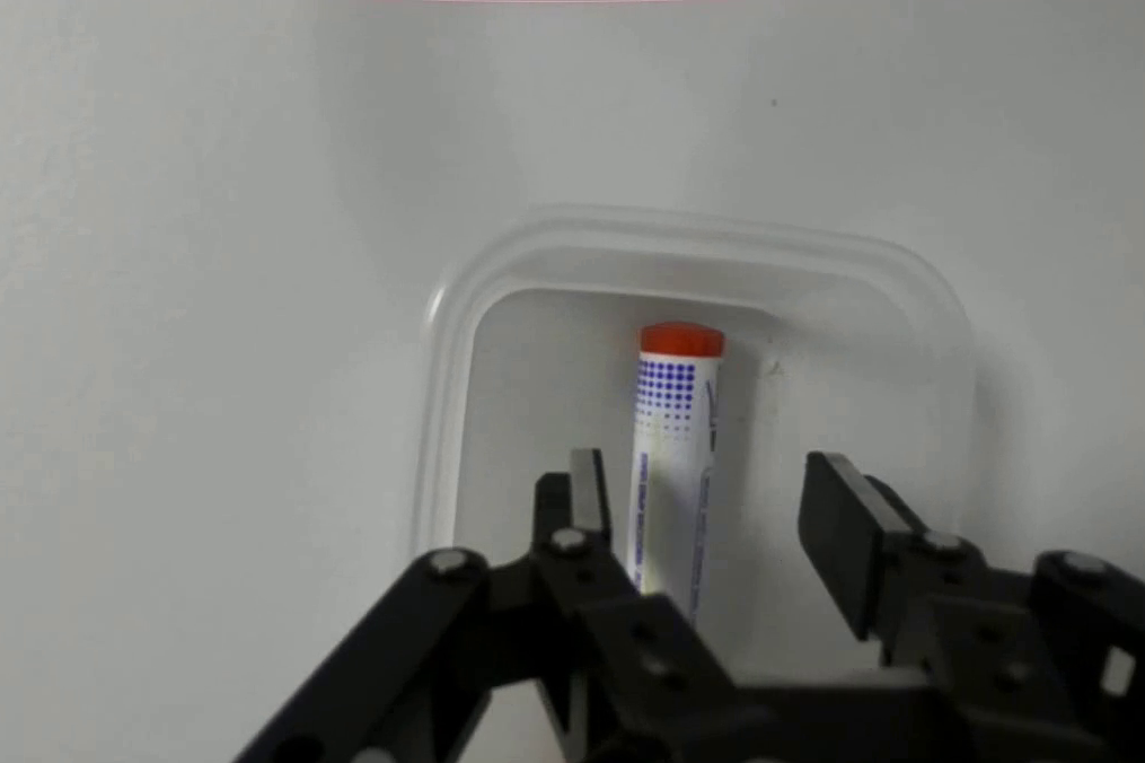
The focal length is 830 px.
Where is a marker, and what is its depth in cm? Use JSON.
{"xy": [676, 450], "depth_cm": 19.1}
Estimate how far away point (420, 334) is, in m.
0.193
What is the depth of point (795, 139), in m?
0.206
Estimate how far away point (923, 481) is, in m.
0.228
